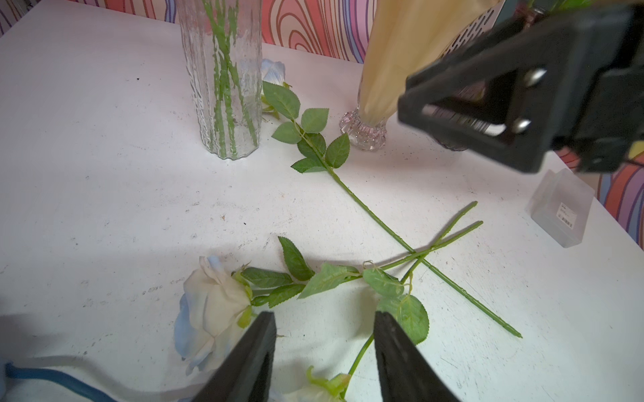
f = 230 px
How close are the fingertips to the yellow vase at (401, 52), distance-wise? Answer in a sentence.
The yellow vase at (401, 52) is located 29.1 centimetres from the end effector's fingertips.
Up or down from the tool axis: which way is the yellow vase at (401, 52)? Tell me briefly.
Shift up.
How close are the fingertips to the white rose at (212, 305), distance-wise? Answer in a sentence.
The white rose at (212, 305) is located 10.7 centimetres from the end effector's fingertips.
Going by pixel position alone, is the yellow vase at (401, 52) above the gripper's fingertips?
Yes.
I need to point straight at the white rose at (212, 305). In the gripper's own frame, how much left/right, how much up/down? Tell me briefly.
You'd move 8.0 centimetres left and 5.1 centimetres down.
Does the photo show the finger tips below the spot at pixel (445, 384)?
No.
